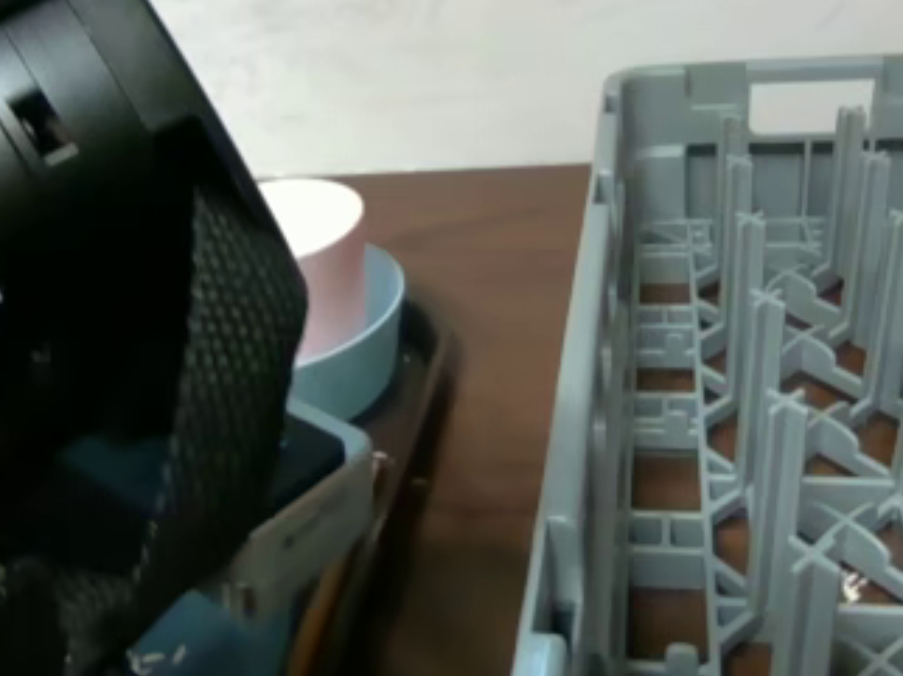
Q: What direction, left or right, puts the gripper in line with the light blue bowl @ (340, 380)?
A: left
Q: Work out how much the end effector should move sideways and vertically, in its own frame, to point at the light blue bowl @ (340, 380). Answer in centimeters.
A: left 6.2; down 10.9
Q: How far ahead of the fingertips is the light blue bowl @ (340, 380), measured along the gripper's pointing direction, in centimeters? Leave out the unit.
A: 24.8
